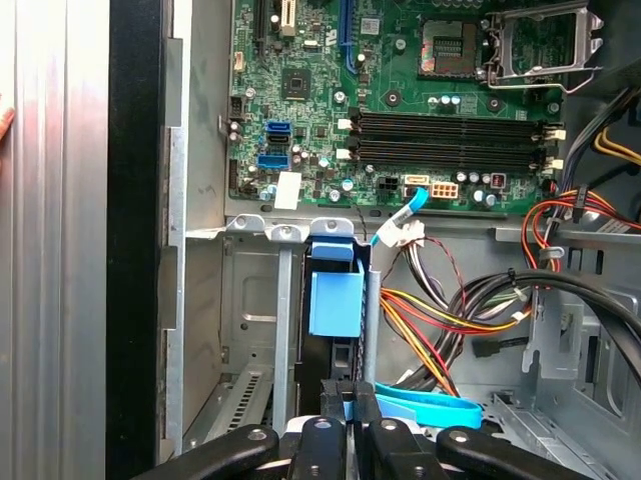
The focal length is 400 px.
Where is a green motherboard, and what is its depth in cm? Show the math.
Position in the image: (359, 95)
Endpoints: (231, 101), (561, 107)
Apparent size = √((561 − 231)² + (107 − 101)²) = 330 px
True size ≈ 24.5 cm
Depth = focal length × true size ÷ apparent size = 400 × 24.5 ÷ 330 = 29.7 cm
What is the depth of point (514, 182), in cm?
29.8
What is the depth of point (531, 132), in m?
0.289
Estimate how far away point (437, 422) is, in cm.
18.7
